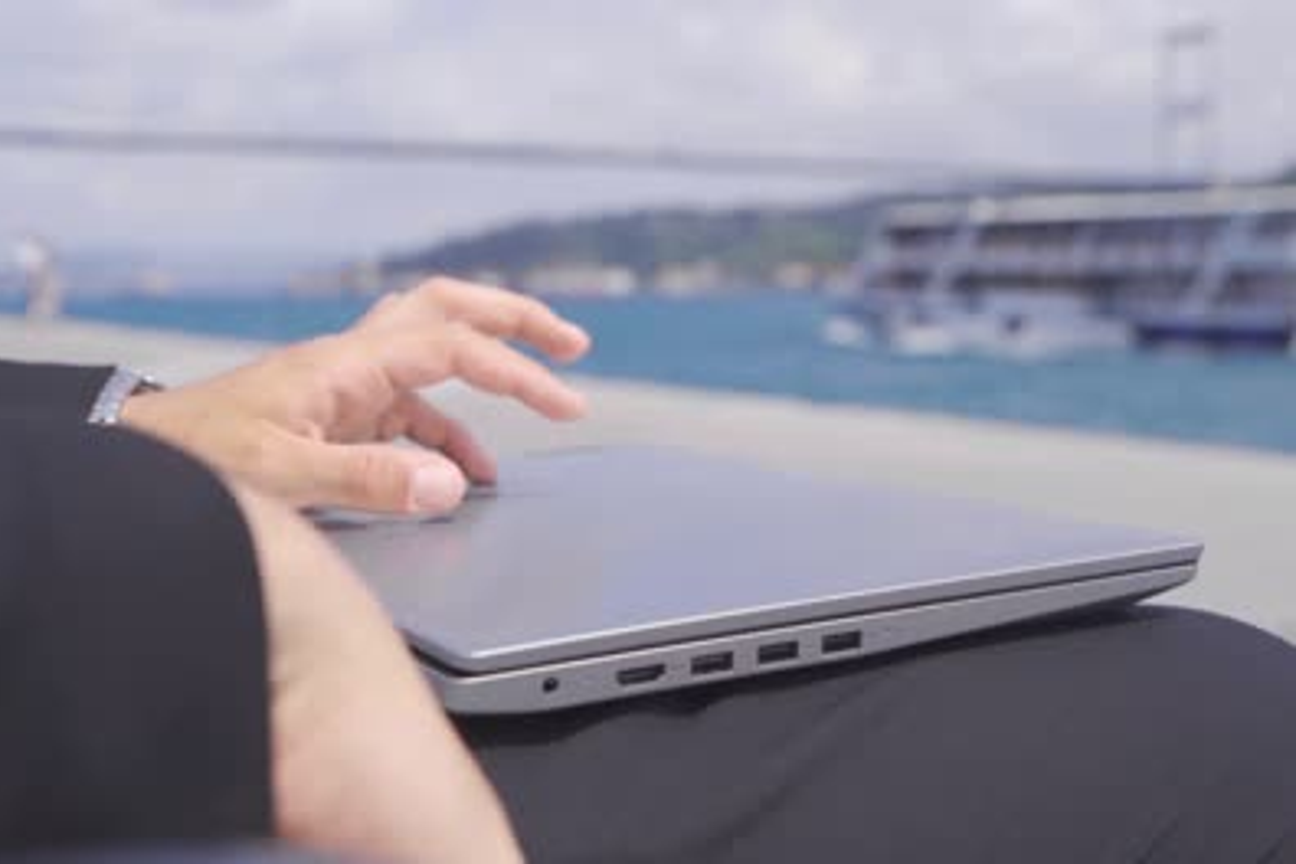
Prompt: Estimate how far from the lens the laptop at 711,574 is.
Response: 74.1 cm

